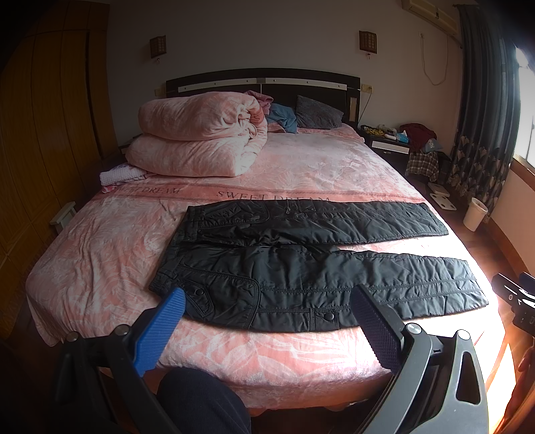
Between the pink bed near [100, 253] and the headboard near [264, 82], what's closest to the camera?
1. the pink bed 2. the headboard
1
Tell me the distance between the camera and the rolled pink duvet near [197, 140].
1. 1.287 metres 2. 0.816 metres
2
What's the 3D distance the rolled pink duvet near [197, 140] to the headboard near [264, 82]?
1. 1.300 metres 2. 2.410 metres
1
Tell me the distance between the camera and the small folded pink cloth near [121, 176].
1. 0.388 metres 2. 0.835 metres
2
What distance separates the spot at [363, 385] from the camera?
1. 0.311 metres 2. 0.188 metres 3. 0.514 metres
1
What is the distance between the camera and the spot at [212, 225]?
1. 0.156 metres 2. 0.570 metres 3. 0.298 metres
2
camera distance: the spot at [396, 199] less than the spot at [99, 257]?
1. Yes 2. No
2
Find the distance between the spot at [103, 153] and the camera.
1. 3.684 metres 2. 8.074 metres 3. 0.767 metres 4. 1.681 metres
4
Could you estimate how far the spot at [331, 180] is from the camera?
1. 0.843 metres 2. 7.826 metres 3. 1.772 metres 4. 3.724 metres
1
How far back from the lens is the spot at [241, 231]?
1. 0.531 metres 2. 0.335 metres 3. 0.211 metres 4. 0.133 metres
1
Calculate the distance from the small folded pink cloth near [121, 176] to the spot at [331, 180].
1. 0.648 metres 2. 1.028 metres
2
